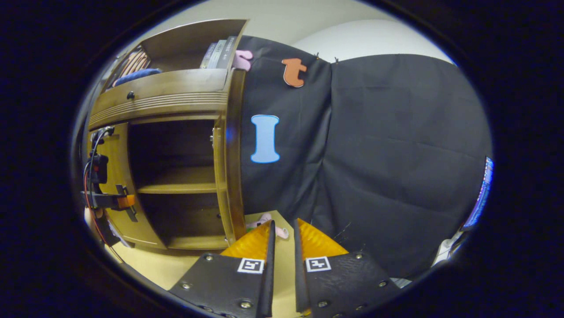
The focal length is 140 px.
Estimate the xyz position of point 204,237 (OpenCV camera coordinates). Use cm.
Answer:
(-43.4, 47.0, 59.2)

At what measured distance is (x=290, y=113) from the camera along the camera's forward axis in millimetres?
810

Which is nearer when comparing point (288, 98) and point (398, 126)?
point (398, 126)

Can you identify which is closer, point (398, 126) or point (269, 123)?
point (398, 126)

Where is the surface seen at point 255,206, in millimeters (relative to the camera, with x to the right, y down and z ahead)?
(-172, 325, 861)

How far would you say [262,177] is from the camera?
0.830 m

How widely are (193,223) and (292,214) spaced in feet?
2.291

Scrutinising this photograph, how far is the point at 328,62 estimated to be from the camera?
82.5 cm

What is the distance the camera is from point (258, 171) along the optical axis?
812 mm

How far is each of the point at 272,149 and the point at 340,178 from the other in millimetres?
472

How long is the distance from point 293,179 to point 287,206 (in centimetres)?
22.9

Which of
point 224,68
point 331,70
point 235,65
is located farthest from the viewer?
point 331,70

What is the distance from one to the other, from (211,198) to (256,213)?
32.8 cm

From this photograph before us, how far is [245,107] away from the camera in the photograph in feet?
2.315

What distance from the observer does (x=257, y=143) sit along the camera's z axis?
77.1 centimetres

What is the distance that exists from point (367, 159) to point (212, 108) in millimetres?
755

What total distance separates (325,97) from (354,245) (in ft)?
3.860

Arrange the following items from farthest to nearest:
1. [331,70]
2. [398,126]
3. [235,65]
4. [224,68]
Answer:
[331,70], [235,65], [398,126], [224,68]

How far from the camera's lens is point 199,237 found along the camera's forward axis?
57.1cm

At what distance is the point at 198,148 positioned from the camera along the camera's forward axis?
566 mm

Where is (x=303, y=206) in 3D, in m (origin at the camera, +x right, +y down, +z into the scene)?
(0.160, 0.377, 1.026)

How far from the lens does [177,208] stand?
1.940 ft

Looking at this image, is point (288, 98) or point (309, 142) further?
point (309, 142)
